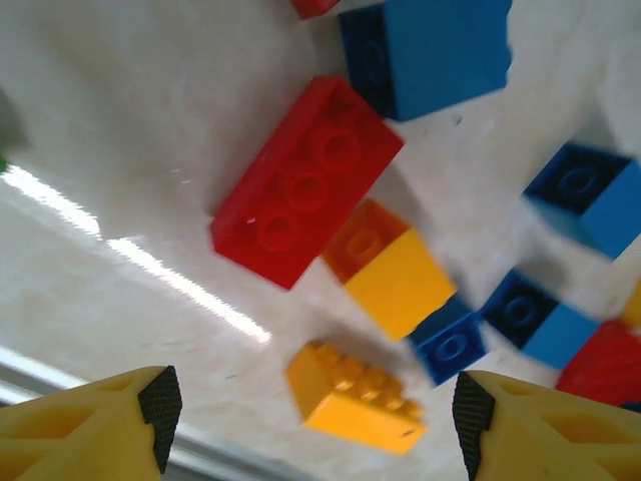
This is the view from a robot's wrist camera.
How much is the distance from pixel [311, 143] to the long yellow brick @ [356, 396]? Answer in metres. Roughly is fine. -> 0.10 metres
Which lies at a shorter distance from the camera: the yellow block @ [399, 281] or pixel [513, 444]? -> pixel [513, 444]
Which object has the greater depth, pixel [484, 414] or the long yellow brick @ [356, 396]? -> the long yellow brick @ [356, 396]
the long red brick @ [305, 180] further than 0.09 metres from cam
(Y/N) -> Y
